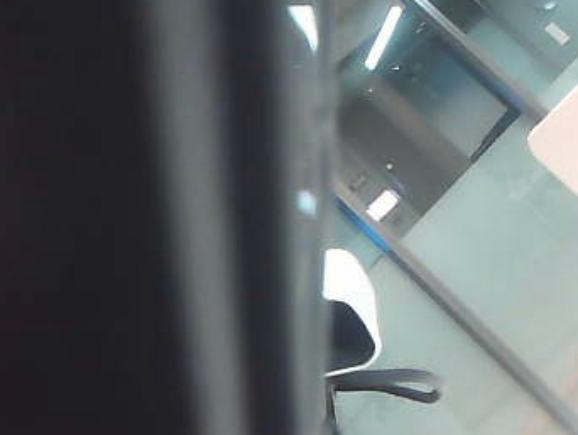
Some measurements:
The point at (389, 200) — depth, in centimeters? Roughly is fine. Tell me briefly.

Measured from the camera, the point at (389, 200) is 326 cm away.

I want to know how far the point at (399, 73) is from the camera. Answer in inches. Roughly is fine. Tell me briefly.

Relative to the camera, the point at (399, 73) sits at a depth of 132 in.

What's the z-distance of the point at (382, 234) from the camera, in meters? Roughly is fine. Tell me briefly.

The point at (382, 234) appears at a camera distance of 3.24 m.

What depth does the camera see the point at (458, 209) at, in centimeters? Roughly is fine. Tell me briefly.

The estimated depth of the point at (458, 209) from the camera is 332 cm.

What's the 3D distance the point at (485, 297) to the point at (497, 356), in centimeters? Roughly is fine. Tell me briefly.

The distance of the point at (485, 297) from the point at (497, 356) is about 25 cm.

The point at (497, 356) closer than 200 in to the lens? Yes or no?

yes

